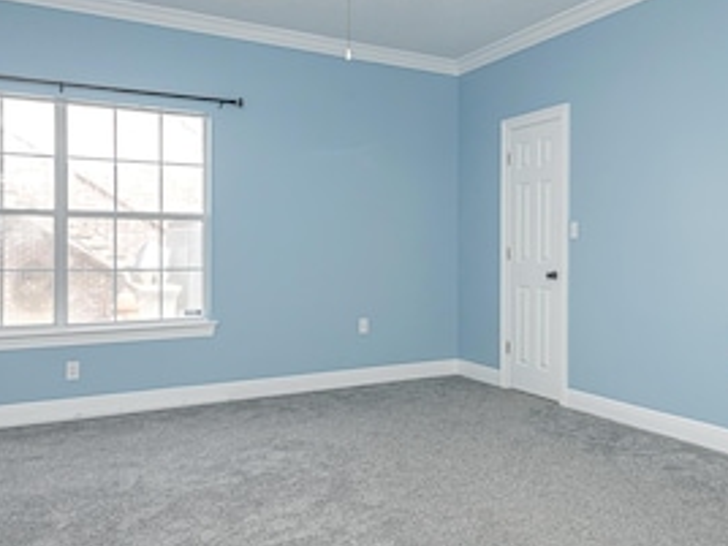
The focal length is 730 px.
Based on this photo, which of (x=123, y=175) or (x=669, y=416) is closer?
(x=669, y=416)

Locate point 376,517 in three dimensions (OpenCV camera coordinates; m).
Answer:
(0.07, 0.99, 2.94)

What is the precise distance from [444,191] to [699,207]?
254cm

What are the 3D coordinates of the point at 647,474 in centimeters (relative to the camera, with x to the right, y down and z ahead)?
(138, 97, 332)

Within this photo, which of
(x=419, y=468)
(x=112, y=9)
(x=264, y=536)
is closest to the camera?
(x=264, y=536)

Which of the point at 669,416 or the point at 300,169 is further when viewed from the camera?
the point at 300,169

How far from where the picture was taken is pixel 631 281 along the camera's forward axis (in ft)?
14.1

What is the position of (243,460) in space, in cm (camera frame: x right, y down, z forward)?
(-58, 96, 381)

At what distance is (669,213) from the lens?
403 centimetres

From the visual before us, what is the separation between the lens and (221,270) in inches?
208

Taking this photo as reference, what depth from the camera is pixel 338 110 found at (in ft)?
18.6

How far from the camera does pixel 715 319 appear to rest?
3.71 m

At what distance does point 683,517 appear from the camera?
9.07 feet

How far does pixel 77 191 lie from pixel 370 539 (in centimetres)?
328

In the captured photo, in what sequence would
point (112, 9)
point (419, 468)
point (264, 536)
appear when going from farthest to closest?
point (112, 9) > point (419, 468) > point (264, 536)

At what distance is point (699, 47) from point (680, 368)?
70.2 inches

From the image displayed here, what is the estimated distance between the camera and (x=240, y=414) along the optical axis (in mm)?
4847

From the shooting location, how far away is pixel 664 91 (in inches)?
160

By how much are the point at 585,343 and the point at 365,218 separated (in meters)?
2.02

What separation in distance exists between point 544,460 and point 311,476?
1173mm

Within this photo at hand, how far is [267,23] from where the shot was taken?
5244mm

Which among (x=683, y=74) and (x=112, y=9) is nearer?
(x=683, y=74)

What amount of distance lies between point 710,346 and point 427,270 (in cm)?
266
